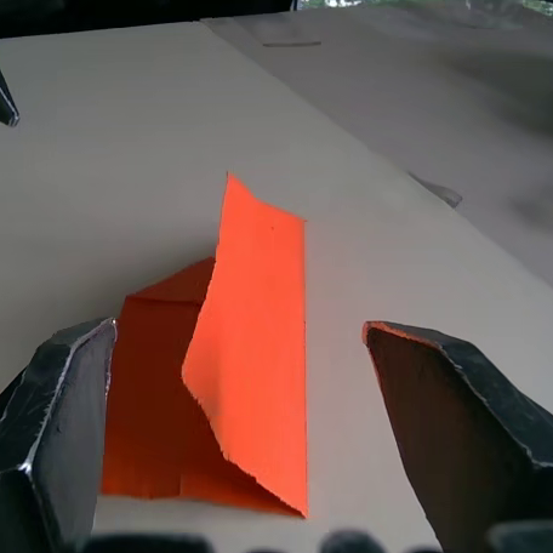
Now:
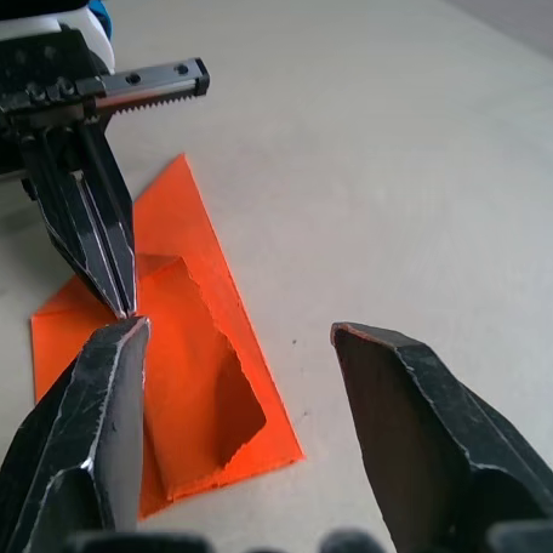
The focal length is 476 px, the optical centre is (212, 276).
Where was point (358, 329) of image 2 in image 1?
on the gripper
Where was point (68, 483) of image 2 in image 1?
on the gripper
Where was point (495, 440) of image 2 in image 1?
on the gripper
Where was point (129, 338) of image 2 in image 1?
on the gripper
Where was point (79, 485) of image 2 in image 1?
on the gripper
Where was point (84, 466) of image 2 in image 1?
on the gripper
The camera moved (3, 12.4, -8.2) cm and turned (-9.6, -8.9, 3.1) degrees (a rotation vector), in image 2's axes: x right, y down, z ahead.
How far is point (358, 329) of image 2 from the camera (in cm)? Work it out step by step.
In image 1: it moves with the camera, so can't triangulate
Estimated depth ≈ 9.2 cm
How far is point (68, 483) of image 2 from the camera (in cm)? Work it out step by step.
In image 1: it moves with the camera, so can't triangulate
Estimated depth ≈ 5.9 cm
